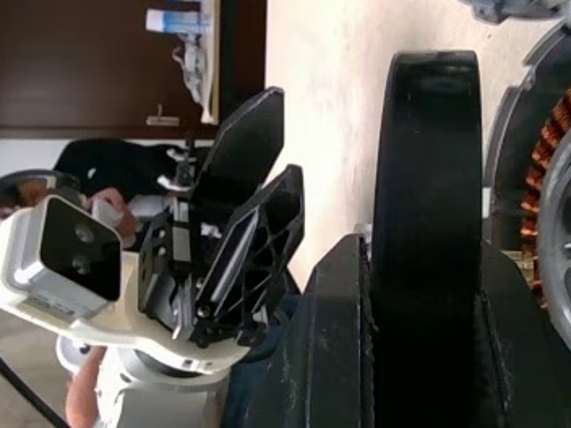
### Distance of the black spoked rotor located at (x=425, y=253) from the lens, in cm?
approximately 7.6 centimeters

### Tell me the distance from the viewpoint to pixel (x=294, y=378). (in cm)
approximately 6.7 centimeters

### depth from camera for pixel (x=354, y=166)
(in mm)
approximately 385 millimeters

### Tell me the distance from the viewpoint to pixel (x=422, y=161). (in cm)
approximately 7.9 centimeters

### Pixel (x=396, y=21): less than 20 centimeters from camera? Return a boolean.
false

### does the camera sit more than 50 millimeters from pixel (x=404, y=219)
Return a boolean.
true

